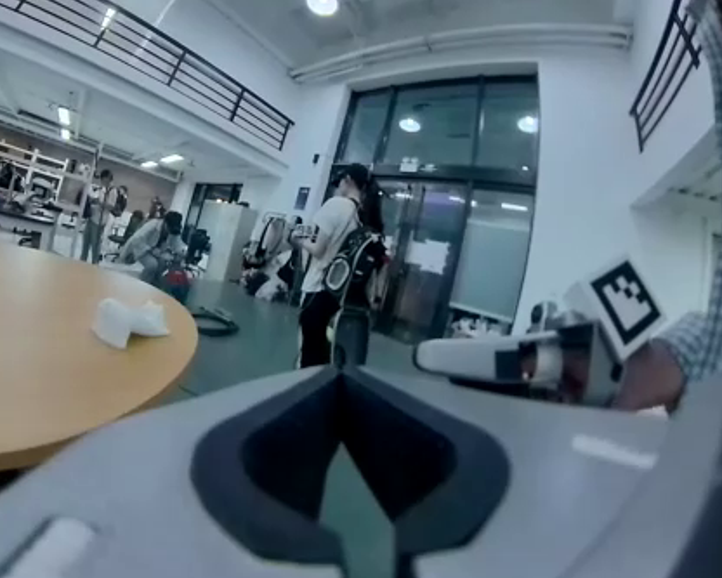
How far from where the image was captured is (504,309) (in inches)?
104.36

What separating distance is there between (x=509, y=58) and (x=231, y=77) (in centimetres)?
380.2

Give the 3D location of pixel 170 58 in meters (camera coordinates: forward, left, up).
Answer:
(1.981, 2.387, 2.887)

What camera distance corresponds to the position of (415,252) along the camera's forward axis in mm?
3132

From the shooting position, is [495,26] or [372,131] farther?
[372,131]

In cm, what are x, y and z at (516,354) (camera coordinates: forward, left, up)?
(17.0, -10.5, -4.7)

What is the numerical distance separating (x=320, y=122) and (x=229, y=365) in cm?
373.4

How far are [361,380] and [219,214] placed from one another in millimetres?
4577

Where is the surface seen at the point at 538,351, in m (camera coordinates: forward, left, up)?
(0.163, -0.118, -0.045)

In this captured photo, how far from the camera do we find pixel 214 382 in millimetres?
1351

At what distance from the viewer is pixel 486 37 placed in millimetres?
2259

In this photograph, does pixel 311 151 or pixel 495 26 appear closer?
pixel 495 26

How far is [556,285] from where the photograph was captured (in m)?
2.182

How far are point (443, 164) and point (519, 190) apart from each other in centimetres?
95.8

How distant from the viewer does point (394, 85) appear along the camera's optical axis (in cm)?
328.1

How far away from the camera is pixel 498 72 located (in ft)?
8.361

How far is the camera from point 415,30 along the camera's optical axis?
2.607 meters

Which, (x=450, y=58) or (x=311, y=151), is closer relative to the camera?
(x=450, y=58)

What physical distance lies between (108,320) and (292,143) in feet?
14.188

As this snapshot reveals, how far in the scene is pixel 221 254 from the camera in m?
3.752

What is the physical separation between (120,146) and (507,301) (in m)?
6.121
